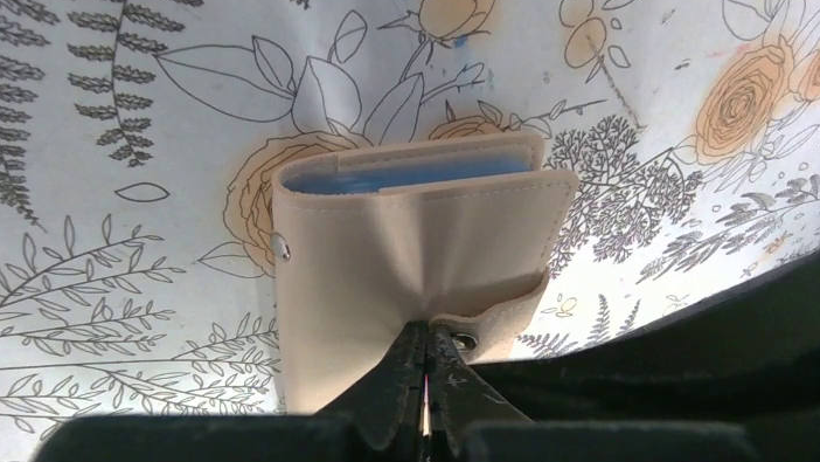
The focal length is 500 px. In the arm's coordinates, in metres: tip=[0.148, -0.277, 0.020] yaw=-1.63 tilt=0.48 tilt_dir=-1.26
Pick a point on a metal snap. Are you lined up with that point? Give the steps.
Metal snap: pixel (278, 246)
Going straight down, the gripper lands at: (406, 305)
Error right in the image ≈ -0.034 m
Error up in the image ≈ 0.038 m
Image right, in the arm's axes = (cos(yaw), sin(yaw)) = (cos(-1.63), sin(-1.63)) = (-0.059, -0.998)
Image up, in the arm's axes = (-sin(yaw), cos(yaw)) = (0.998, -0.059)
Move = error right × image right + error up × image up = -0.034 × (-0.059, -0.998) + 0.038 × (0.998, -0.059) = (0.040, 0.032) m
Goal = tip + move = (0.148, -0.277) + (0.040, 0.032) = (0.188, -0.245) m
Length of the move = √(0.040² + 0.032²) = 0.051 m
Lined up (within 0.02 m)? 0.051 ≥ 0.02, so no
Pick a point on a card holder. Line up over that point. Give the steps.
Card holder: pixel (416, 223)
Going straight down, the gripper lands at: (406, 305)
Error right in the image ≈ -0.002 m
Error up in the image ≈ 0.042 m
Image right, in the arm's axes = (cos(yaw), sin(yaw)) = (cos(-1.63), sin(-1.63)) = (-0.059, -0.998)
Image up, in the arm's axes = (-sin(yaw), cos(yaw)) = (0.998, -0.059)
Move = error right × image right + error up × image up = -0.002 × (-0.059, -0.998) + 0.042 × (0.998, -0.059) = (0.042, 0.000) m
Goal = tip + move = (0.148, -0.277) + (0.042, 0.000) = (0.190, -0.277) m
Length of the move = √(0.042² + 0.000²) = 0.042 m
Lined up already (within 0.02 m)? 0.042 ≥ 0.02, so no
